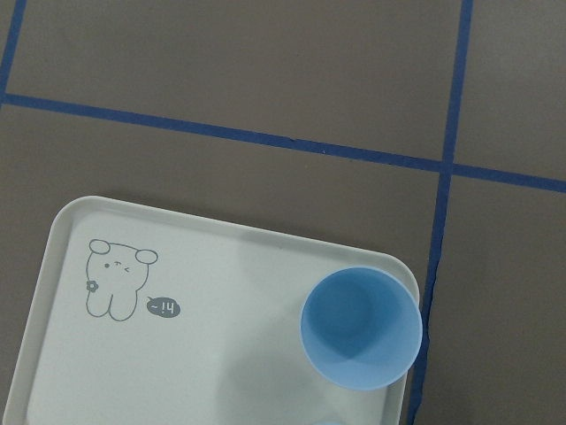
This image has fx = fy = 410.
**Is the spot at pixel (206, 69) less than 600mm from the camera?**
yes

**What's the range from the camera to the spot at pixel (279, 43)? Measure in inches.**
14.4in

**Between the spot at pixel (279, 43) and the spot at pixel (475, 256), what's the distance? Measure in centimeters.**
24.8cm

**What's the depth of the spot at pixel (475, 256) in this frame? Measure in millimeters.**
342mm

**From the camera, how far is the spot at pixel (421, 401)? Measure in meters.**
0.331m

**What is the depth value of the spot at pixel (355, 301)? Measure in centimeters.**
33.6cm

